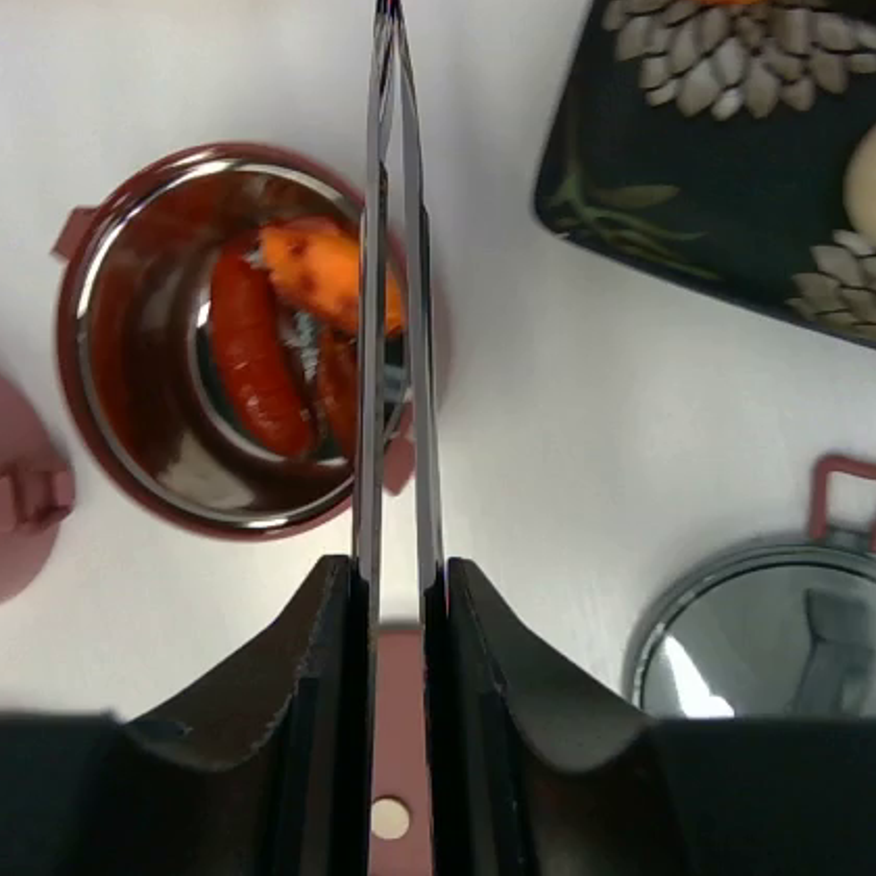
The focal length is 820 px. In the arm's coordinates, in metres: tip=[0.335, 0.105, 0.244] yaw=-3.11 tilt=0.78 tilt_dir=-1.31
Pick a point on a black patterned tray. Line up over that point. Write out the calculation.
Black patterned tray: at (708, 128)
Where the gripper would land: (522, 457)
Offset right in the image ≈ 0.076 m
Offset up in the image ≈ 0.137 m
Image right, in the arm's axes = (cos(yaw), sin(yaw)) = (cos(-3.11), sin(-3.11)) = (-1.000, -0.032)
Image up, in the arm's axes = (-sin(yaw), cos(yaw)) = (0.032, -1.000)
Move = offset right × image right + offset up × image up = 0.076 × (-1.000, -0.032) + 0.137 × (0.032, -1.000) = (-0.072, -0.139) m
Goal = tip + move = (0.335, 0.105) + (-0.072, -0.139) = (0.263, -0.034) m
Distance to move = √((-0.072)² + (-0.139)²) = 0.157 m
Lined up before moving (within 0.02 m)? 0.157 ≥ 0.02, so no
